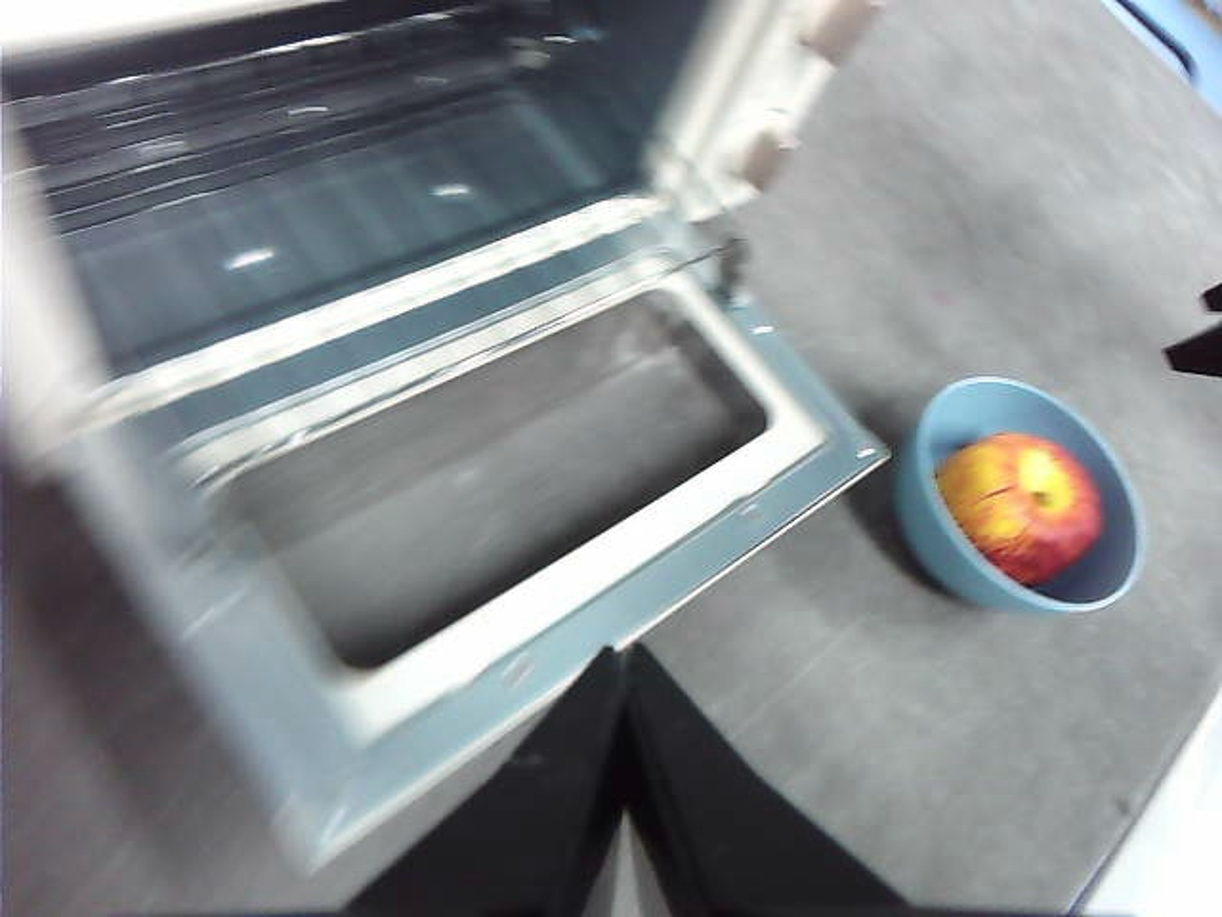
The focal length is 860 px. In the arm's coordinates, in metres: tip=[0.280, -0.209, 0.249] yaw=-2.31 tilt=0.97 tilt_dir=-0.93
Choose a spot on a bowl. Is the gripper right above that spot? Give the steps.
Bowl: at (955, 423)
Going straight down, the gripper lands at: (458, 895)
Offset right in the image ≈ 0.227 m
Offset up in the image ≈ 0.219 m
Image right, in the arm's axes = (cos(yaw), sin(yaw)) = (cos(-2.31), sin(-2.31)) = (-0.674, -0.739)
Image up, in the arm's axes = (-sin(yaw), cos(yaw)) = (0.739, -0.674)
Move = offset right * image right + offset up * image up = 0.227 * (-0.674, -0.739) + 0.219 * (0.739, -0.674) = (0.009, -0.315) m
Target = tip + move = (0.280, -0.209) + (0.009, -0.315) = (0.289, -0.524) m
Distance to move = sqrt(0.009^2 + (-0.315)^2) = 0.315 m
Lined up (within 0.02 m)? 0.315 >= 0.02, so no
